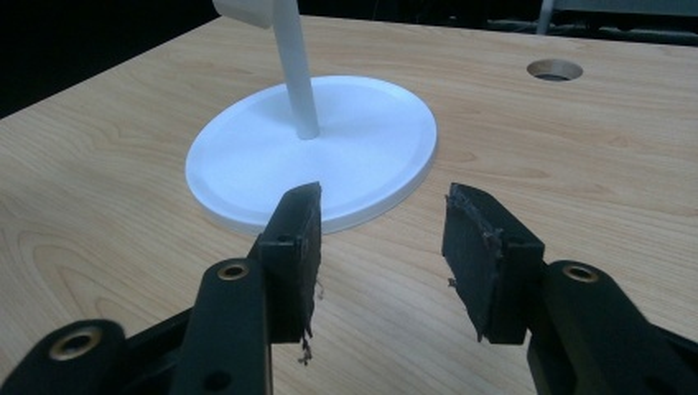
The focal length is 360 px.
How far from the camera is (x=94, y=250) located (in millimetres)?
250

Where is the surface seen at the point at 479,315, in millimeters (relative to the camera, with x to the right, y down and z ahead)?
(30, 27, 81)

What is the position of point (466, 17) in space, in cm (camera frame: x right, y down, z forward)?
(59.7, -90.9, 179.8)

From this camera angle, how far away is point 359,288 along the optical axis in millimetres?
203

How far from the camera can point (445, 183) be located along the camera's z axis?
0.257m

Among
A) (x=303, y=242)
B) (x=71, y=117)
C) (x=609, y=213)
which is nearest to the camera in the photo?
(x=303, y=242)

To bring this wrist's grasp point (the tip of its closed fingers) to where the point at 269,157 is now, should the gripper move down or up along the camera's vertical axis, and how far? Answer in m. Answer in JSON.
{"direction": "up", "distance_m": 0.039}

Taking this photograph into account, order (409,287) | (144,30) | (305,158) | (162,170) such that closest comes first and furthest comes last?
(409,287), (305,158), (162,170), (144,30)

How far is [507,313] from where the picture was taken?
76 millimetres

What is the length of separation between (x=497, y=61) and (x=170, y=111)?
36.2cm

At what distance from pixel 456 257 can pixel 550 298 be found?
1.22 inches

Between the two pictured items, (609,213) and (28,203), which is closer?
(609,213)

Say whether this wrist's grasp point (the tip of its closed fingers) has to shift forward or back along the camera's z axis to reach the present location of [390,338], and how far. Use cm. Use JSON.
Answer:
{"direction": "forward", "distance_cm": 6.8}

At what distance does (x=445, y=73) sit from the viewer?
38.0cm

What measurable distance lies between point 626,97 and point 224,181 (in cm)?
34.5

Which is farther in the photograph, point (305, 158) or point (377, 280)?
point (305, 158)

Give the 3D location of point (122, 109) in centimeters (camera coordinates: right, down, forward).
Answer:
(-26.0, -10.1, 41.0)

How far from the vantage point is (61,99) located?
451 millimetres

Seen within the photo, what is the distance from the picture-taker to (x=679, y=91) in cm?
30.5

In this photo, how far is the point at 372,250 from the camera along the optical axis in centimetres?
22.2

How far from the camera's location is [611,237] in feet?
0.683

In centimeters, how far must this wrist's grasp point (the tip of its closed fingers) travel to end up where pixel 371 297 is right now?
10.0

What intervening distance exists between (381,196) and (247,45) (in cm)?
38.6

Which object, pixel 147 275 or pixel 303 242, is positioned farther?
pixel 147 275

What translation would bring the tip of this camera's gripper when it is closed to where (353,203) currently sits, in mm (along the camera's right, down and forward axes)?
(-6, -2, 126)

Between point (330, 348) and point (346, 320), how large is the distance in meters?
0.017

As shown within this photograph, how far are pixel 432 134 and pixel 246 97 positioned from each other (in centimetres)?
19.6
